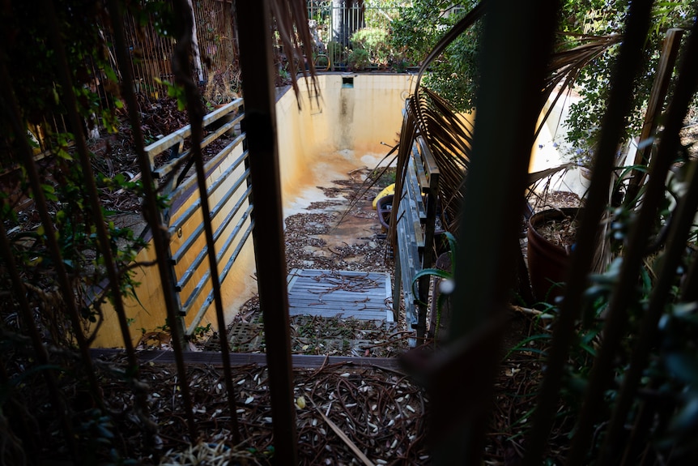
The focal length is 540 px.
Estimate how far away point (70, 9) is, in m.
1.582
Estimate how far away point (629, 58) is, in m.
1.063
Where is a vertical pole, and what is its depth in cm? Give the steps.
Position in the image: (655, 106)
Endpoints: (631, 202), (674, 28)
Size in the image = √((674 − 631)² + (202 − 28)²) = 179 px
Physical size ≈ 79.9 cm
Distance from the camera = focal length × physical size ÷ size in the image = 540 × 79.9 ÷ 179 = 241.0 cm
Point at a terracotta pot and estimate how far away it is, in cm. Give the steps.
Position in the image: (546, 256)
Endpoints: (545, 301), (548, 210)
Size in the image = √((548 − 545)² + (301 − 210)²) = 91 px
Physical size ≈ 46.5 cm
Distance from the camera = focal length × physical size ÷ size in the image = 540 × 46.5 ÷ 91 = 275.9 cm
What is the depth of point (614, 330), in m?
1.217
